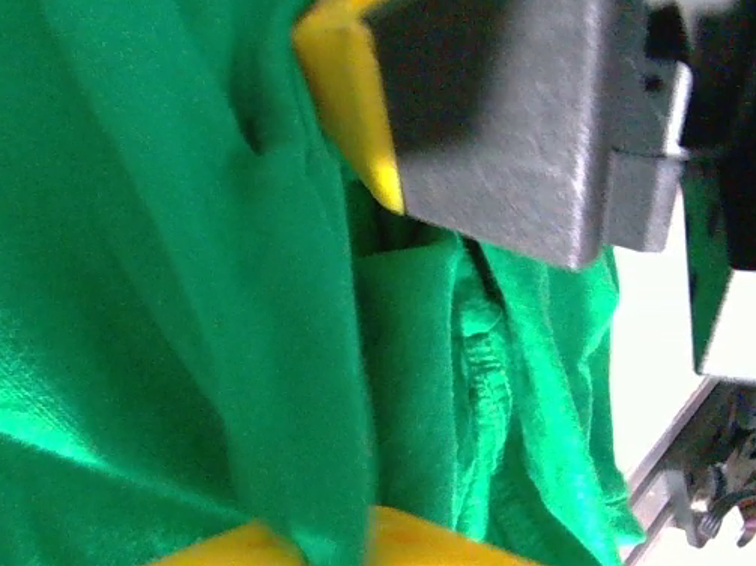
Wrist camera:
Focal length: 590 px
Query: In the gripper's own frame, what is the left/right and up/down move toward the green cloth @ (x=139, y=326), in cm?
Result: Left by 3.8 cm; up by 2.1 cm.
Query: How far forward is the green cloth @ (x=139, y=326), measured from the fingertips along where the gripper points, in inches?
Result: About 1.3 in.
